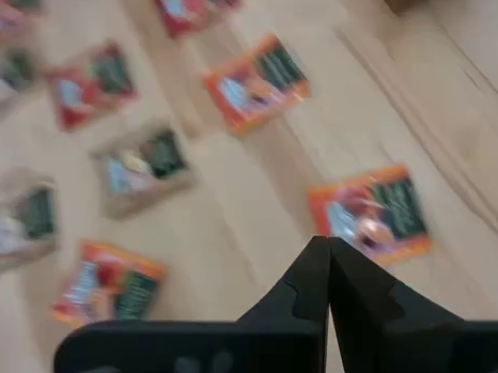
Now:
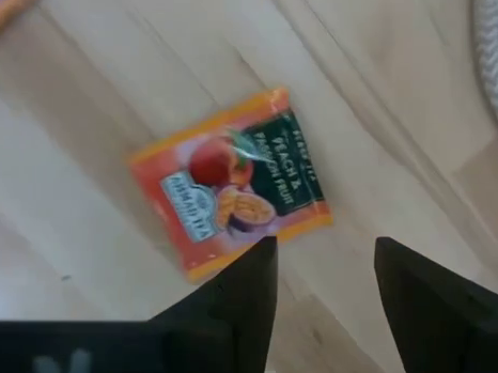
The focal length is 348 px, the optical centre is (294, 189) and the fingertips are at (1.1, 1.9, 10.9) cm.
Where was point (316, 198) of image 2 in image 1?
[421, 233]
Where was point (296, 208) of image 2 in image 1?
[408, 237]
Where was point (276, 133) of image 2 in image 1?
[398, 189]
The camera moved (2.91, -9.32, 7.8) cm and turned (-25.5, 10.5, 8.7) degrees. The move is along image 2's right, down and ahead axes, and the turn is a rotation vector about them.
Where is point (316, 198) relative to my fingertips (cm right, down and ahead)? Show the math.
In image 1: (421, 233)
Lens distortion: small
Without the rotation = (421, 233) rotated by (25.5, -10.5, -8.7) degrees = (350, 60)
Parallax in y = 60 - 198 = -138 px
Pixels from centre = 60 - 189 = -129 px
Depth = (focal length * move down - pixels from centre * move ahead) / parallax = (348 * (-9.32) - (-129) * 7.8) / (-138) = (-3243.36 - (-1006.2)) / (-138) = -2237.16 / (-138) = 16.2 cm
Right of the camera = (x - centre x) * depth / focal length = (316 - 294) * 16.2 / 348 = 1.0 cm
Down from the camera = (y - centre y) * depth / focal length = (198 - 189) * 16.2 / 348 = 0.4 cm
Offset = (right, down, depth) - fingertips = (1.0, 0.4, 16.2) - (1.1, 1.9, 10.9) = (-0.1, -1.5, 5.3) cm
Between the fingers? no
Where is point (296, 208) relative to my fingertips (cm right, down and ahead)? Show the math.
In image 1: (408, 237)
Lens distortion: small
Without the rotation = (408, 237) rotated by (25.5, -10.5, -8.7) degrees = (338, 66)
Parallax in y = 66 - 208 = -142 px
Pixels from centre = 66 - 189 = -123 px
Depth = (focal length * move down - pixels from centre * move ahead) / parallax = (348 * (-9.32) - (-123) * 7.8) / (-142) = (-3243.36 - (-959.4)) / (-142) = -2283.96 / (-142) = 16.1 cm
Right of the camera = (x - centre x) * depth / focal length = (296 - 294) * 16.1 / 348 = 0.1 cm
Down from the camera = (y - centre y) * depth / focal length = (208 - 189) * 16.1 / 348 = 0.9 cm
Offset = (right, down, depth) - fingertips = (0.1, 0.9, 16.1) - (1.1, 1.9, 10.9) = (-1.0, -1.0, 5.2) cm
Between the fingers? no
